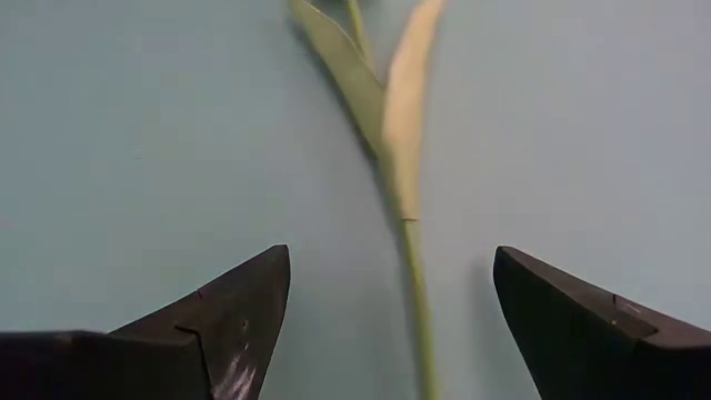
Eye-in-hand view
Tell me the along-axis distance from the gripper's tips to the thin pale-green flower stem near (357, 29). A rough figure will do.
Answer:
7 cm.
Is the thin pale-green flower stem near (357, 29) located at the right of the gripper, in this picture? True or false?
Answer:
False.
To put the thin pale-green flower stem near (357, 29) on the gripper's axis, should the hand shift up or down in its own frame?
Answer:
Up.
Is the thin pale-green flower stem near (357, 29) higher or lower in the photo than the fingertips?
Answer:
Higher.
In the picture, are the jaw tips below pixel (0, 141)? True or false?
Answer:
True.
